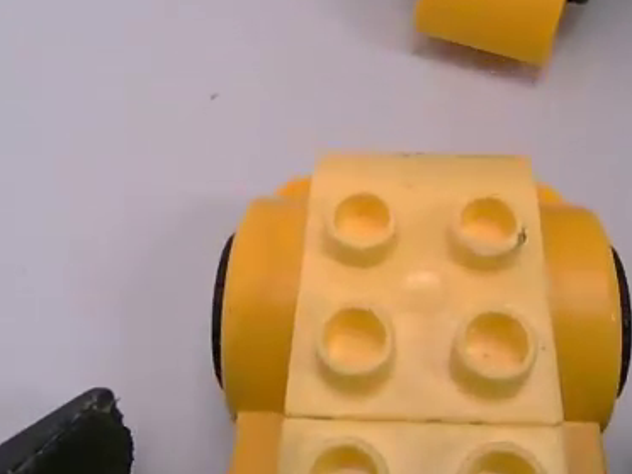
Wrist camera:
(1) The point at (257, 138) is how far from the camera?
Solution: About 15.1 centimeters
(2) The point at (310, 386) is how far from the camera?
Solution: About 7.9 centimeters
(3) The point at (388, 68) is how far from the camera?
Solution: About 16.0 centimeters
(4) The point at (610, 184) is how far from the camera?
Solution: About 13.7 centimeters
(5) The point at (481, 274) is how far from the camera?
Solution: About 8.4 centimeters
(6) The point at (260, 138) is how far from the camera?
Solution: About 15.1 centimeters
